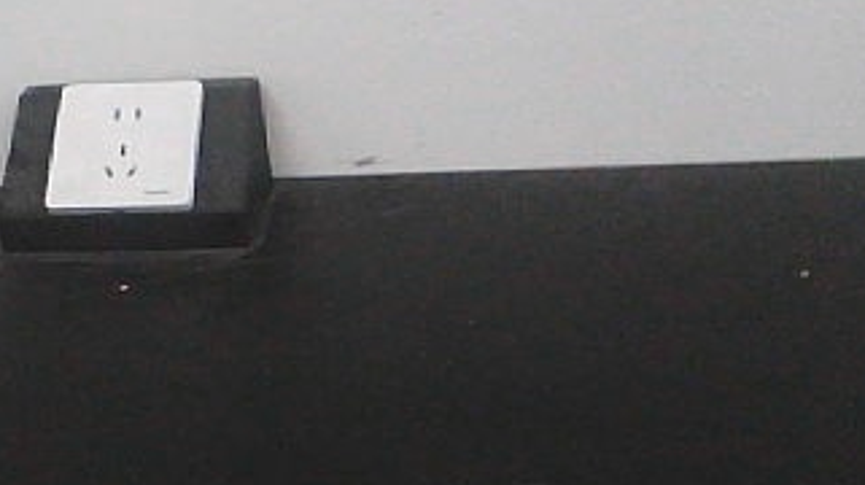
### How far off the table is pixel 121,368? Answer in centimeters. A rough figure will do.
0

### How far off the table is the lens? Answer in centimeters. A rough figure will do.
35

